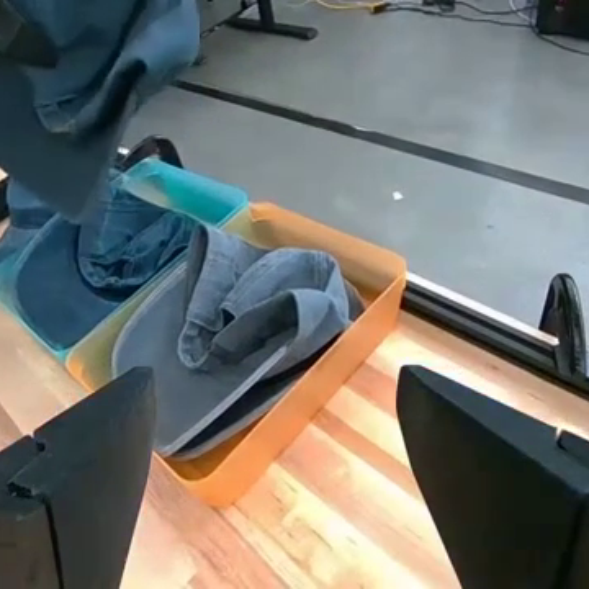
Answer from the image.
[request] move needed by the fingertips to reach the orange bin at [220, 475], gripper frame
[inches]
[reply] Left: 0.8 in, down: 7.6 in and forward: 8.2 in.
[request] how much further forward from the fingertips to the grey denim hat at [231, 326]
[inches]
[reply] 12.0 in.
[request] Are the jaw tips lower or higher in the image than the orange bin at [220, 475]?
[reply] Higher.
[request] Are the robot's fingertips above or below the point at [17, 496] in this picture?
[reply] Above.
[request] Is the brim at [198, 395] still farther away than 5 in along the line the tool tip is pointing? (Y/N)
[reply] Y.
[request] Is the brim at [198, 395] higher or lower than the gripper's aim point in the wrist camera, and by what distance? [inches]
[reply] Down: 6.8 in.
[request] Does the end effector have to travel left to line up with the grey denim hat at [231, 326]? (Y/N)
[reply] Y.
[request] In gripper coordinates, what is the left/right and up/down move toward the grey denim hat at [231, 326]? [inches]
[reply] Left: 0.5 in and down: 4.8 in.
